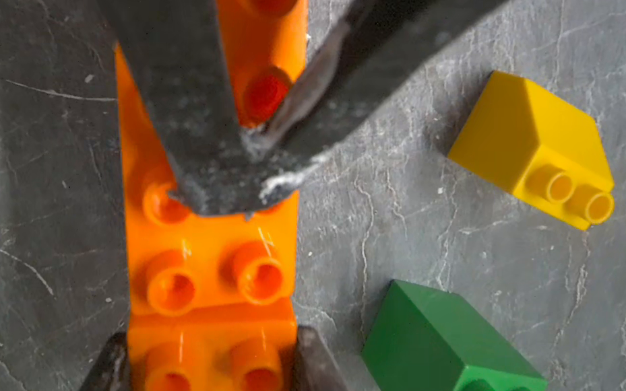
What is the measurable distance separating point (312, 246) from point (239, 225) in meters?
0.083

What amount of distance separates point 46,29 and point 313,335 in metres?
0.096

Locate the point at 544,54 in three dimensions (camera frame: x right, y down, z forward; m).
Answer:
(0.076, -0.046, 0.167)

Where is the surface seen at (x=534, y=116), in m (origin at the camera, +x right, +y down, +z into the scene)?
(0.062, -0.023, 0.146)

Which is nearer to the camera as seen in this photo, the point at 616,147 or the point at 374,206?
the point at 374,206

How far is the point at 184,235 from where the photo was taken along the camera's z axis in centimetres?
8.0

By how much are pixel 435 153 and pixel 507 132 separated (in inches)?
0.92

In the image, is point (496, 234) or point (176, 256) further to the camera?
point (496, 234)

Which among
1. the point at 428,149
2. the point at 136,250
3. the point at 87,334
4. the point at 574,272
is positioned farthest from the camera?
the point at 574,272

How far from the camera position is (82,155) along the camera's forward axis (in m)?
0.121

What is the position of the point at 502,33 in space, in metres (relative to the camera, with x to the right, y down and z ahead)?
(0.060, -0.051, 0.158)

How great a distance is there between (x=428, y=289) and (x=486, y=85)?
7.1cm

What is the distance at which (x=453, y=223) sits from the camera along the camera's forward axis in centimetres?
18.1

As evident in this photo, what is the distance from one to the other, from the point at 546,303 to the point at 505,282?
0.023 metres

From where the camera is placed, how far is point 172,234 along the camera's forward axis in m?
0.079

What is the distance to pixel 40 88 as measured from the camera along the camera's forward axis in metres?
0.110

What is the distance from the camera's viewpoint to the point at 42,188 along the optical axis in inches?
4.75

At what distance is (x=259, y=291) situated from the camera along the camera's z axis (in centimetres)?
8.6

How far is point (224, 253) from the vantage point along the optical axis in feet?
0.272

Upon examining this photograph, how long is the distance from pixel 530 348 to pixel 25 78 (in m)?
0.214

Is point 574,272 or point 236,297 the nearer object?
point 236,297

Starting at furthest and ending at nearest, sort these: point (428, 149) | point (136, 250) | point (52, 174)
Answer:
point (428, 149), point (52, 174), point (136, 250)

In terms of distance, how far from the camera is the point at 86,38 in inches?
4.30
